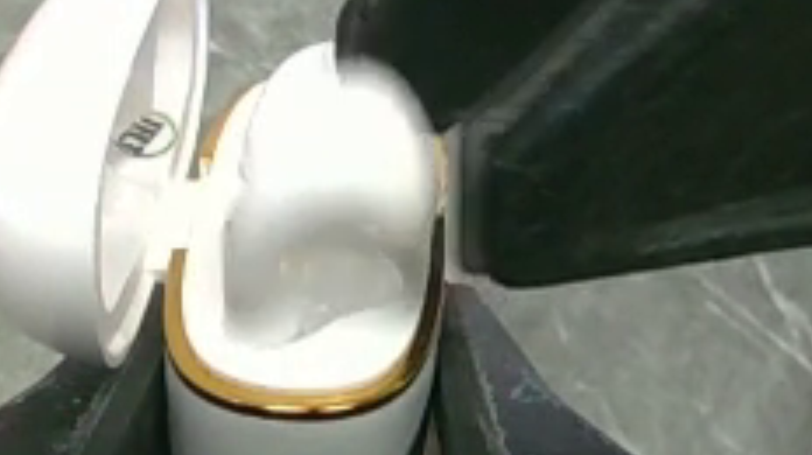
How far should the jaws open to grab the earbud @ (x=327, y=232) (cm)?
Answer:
About 1.5 centimetres.
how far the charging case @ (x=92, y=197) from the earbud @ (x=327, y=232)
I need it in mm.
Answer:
Roughly 18 millimetres.
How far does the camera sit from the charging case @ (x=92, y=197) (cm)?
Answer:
Somewhere near 10.3 centimetres.
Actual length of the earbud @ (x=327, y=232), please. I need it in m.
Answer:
I'd guess 0.023 metres.
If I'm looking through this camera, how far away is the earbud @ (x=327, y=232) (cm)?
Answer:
Close to 10.3 centimetres.
